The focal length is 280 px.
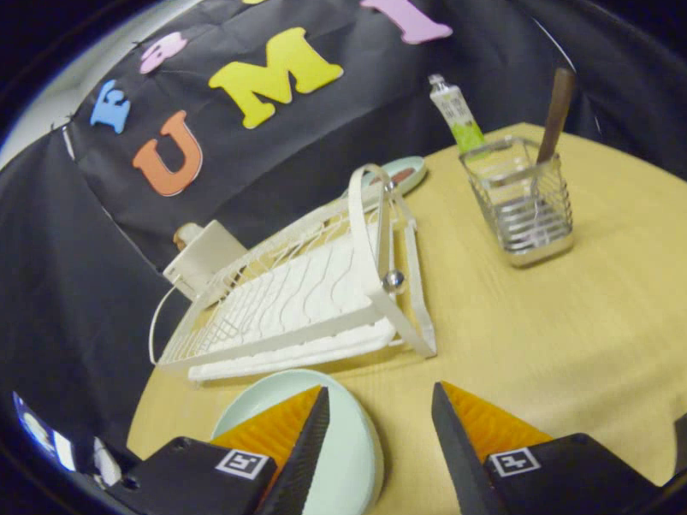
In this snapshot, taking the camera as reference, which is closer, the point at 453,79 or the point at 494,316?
the point at 494,316

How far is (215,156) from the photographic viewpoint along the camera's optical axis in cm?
80.1

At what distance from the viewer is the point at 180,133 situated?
29.41 inches

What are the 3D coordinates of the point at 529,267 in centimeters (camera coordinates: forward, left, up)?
(20.3, -16.2, -0.7)

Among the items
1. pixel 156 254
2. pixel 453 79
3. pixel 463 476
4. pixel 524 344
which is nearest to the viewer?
pixel 463 476

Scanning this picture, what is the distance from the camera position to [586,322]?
0.13m

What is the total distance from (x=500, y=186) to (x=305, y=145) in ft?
2.38

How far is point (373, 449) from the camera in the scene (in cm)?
12.4

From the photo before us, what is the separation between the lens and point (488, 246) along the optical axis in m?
0.26

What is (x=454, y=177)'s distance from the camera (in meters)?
0.46

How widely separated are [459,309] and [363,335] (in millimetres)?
94

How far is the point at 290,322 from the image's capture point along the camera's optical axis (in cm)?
35.1

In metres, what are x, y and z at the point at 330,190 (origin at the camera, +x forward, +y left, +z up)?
(0.847, 0.045, 0.242)

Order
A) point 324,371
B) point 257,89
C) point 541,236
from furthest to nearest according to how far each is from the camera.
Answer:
point 257,89, point 324,371, point 541,236

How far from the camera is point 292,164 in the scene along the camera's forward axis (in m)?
0.81

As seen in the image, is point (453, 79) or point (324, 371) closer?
point (324, 371)

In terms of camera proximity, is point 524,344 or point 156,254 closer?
point 524,344

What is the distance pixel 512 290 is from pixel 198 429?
0.45 m

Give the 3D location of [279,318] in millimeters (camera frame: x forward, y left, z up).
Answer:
(375, 93, -97)

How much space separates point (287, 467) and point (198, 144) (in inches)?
39.95

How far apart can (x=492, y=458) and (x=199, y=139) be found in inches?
41.38

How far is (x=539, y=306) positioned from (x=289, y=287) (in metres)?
0.35

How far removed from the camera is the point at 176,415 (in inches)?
13.68
